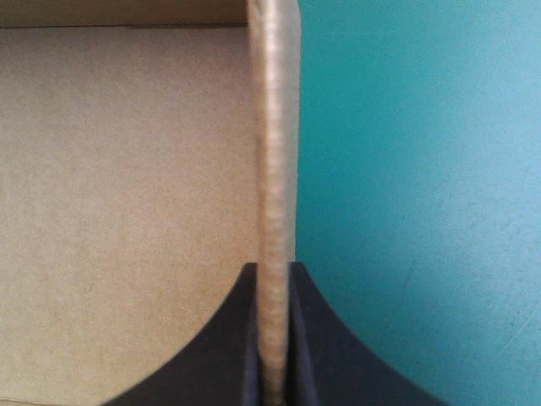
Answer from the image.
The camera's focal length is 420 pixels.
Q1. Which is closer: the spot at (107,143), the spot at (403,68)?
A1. The spot at (107,143), I think.

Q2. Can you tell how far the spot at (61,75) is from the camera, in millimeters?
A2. Maybe 194 millimeters.

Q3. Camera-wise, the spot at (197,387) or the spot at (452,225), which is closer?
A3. Looks like the spot at (197,387).

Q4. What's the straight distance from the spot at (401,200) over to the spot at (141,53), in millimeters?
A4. Roughly 266 millimeters.

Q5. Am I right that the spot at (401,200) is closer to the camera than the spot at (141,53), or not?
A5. no

